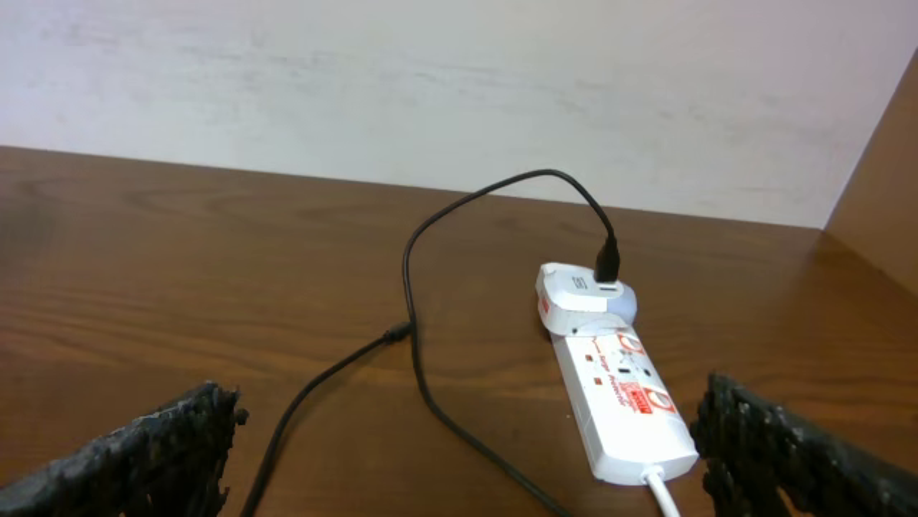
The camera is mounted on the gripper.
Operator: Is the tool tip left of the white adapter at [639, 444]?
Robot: yes
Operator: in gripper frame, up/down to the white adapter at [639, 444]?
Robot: 0.142 metres down
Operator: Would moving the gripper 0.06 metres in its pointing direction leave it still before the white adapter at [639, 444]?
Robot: yes
